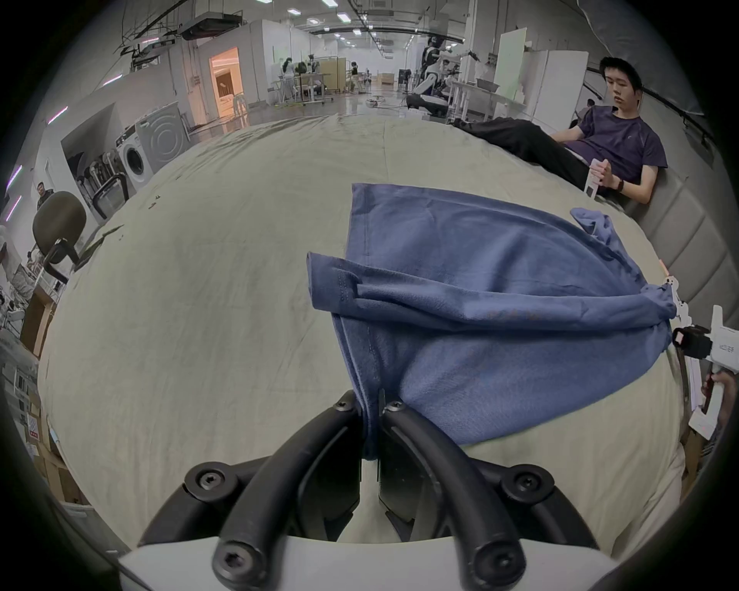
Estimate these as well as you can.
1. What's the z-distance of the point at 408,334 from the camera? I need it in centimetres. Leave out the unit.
14.9
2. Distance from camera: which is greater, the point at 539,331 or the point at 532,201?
point at 532,201
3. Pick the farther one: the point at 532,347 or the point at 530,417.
point at 532,347
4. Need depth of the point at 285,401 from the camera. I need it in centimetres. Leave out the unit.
13.2
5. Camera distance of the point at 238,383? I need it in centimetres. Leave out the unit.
13.5
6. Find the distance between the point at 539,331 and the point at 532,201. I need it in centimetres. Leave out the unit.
31.0
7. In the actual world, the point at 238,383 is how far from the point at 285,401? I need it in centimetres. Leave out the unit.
4.0
